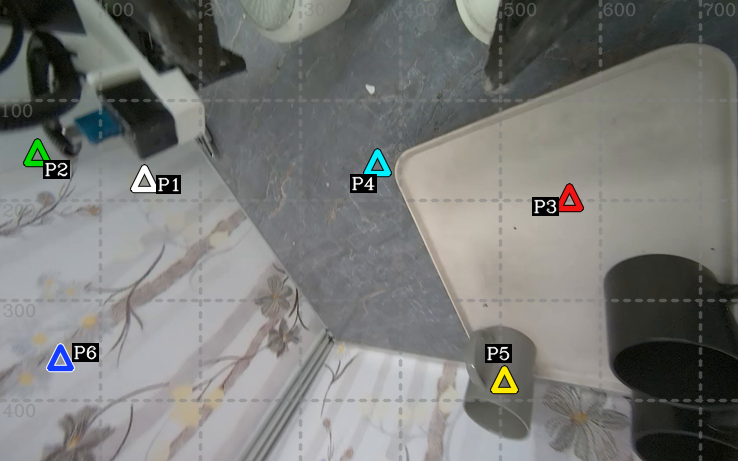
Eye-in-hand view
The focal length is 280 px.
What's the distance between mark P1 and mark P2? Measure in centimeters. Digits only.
15.4

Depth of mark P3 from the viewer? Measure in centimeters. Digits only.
29.2

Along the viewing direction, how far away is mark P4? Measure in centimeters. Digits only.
38.3

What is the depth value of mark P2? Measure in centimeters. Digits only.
45.7

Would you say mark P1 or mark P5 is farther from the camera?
mark P1

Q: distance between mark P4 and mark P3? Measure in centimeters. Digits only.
21.8

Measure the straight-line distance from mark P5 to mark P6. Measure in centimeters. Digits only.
70.1

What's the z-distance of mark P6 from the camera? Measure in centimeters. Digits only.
44.3

